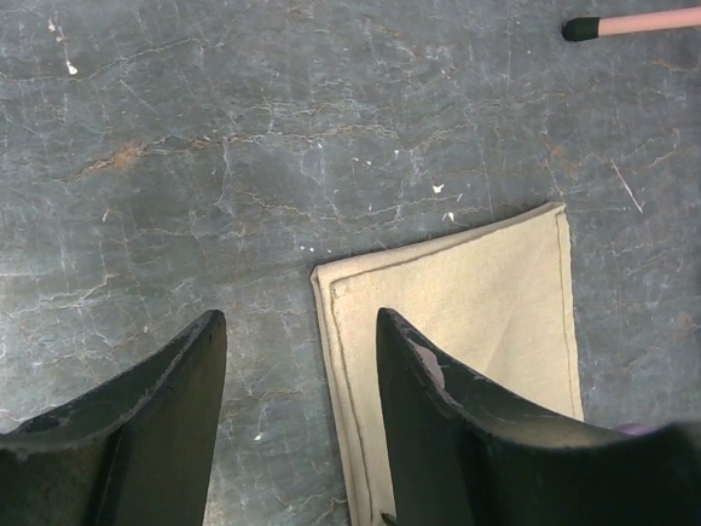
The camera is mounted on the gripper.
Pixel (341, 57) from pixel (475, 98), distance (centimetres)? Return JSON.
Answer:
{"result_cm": 12.4}
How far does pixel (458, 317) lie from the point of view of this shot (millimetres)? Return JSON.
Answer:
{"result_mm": 424}
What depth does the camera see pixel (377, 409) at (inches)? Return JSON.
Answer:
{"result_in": 15.5}
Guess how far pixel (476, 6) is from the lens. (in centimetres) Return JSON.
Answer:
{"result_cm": 42.6}
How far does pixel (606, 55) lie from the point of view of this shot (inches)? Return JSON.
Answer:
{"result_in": 19.9}
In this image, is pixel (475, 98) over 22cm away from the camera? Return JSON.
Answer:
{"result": true}
